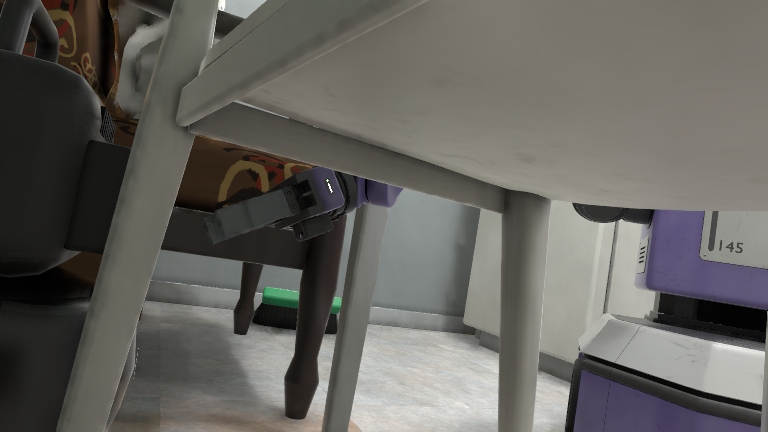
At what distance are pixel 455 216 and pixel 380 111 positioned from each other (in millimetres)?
1871

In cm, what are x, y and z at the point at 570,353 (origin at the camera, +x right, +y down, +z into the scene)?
(53.8, 39.6, 144.5)

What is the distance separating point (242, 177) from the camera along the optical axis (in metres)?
0.838

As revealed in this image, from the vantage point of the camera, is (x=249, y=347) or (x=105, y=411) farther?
(x=249, y=347)

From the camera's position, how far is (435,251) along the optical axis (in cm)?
215.0

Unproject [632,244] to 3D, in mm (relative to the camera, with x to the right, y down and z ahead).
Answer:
(734, 84, 1481)

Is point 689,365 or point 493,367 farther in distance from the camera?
point 493,367

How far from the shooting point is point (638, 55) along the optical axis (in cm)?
20.4

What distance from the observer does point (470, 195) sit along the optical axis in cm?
55.2

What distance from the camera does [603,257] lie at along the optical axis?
143.4 centimetres

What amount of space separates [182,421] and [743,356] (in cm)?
79.0

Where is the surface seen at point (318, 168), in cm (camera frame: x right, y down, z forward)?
(-7.1, -5.2, 54.7)

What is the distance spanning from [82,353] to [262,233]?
1.525ft

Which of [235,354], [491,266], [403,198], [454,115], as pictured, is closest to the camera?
[454,115]

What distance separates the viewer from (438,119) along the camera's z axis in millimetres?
335

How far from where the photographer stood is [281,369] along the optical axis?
1114mm

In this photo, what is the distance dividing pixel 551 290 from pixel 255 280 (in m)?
0.895

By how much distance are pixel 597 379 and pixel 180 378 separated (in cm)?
73.2

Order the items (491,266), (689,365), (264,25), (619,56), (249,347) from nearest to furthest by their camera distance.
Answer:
(619,56)
(264,25)
(689,365)
(249,347)
(491,266)

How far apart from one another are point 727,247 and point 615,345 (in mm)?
225

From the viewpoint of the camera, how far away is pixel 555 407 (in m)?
1.191

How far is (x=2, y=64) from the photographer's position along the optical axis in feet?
1.305

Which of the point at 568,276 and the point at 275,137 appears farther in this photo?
the point at 568,276
